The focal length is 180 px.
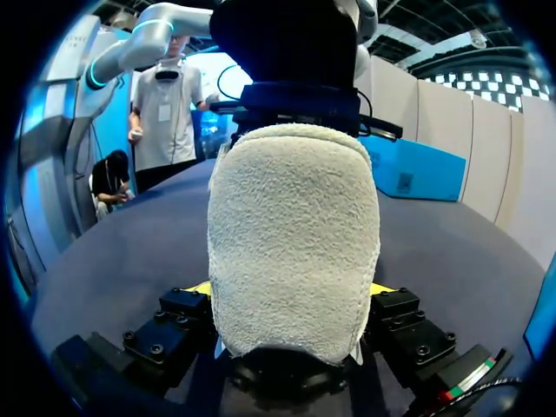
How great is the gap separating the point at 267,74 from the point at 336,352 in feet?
0.47

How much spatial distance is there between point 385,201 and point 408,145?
0.14 metres

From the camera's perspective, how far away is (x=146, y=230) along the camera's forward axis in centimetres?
21.5

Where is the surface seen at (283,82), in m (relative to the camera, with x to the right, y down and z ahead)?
(-0.004, -0.082, 0.092)

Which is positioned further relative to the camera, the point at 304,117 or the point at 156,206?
the point at 156,206

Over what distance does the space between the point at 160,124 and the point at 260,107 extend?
97.1 cm

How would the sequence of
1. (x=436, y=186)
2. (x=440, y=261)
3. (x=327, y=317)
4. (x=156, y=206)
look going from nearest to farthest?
(x=327, y=317)
(x=440, y=261)
(x=156, y=206)
(x=436, y=186)

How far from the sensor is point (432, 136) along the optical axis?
158.6cm

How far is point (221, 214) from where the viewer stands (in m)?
0.06

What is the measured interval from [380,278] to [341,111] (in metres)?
0.15

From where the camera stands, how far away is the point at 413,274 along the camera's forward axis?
0.515ft

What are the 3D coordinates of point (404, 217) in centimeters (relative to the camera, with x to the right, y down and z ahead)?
(20.6, 0.7, 28.6)

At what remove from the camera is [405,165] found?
354 mm

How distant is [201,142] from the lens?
6.248ft

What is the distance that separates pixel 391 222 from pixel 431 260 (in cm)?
10.4

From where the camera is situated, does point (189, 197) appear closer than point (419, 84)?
Yes

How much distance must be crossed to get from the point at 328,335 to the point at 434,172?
501mm

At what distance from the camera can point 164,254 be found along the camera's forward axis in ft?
0.57

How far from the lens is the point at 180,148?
0.82 metres

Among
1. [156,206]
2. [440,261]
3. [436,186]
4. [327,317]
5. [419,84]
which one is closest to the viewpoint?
[327,317]

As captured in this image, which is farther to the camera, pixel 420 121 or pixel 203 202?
pixel 420 121

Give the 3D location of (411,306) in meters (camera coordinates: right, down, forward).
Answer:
(0.057, 0.044, 0.064)

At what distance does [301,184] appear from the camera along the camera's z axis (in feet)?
0.18
